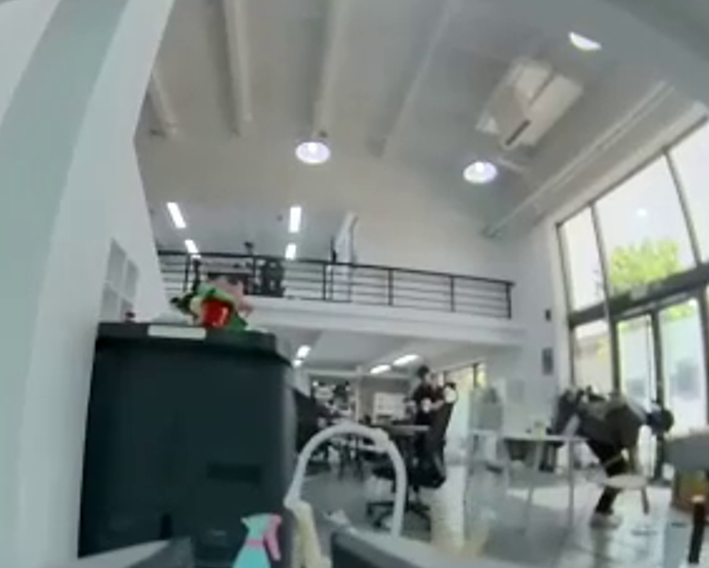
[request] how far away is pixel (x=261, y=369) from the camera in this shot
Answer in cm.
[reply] Approximately 92.7 cm.
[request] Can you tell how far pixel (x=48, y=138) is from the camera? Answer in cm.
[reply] I'd estimate 65.5 cm.
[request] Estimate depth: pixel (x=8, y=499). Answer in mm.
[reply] Around 409 mm.
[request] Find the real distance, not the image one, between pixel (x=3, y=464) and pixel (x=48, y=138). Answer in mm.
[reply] 707 mm or so.
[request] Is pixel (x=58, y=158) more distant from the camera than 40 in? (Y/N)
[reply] N.
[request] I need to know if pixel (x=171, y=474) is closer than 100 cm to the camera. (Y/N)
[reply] Y.
